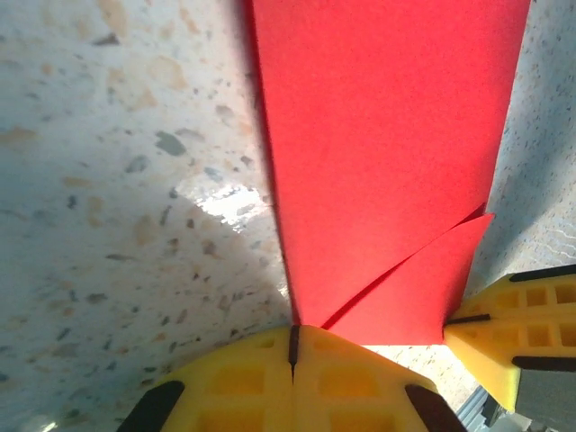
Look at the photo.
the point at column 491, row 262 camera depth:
0.18 m
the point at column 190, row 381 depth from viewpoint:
0.06 m
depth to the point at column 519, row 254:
0.21 m
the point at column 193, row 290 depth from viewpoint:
0.07 m
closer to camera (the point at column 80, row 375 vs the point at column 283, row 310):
The point at column 80, row 375
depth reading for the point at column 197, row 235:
0.06 m
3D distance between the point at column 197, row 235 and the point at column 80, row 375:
0.03 m
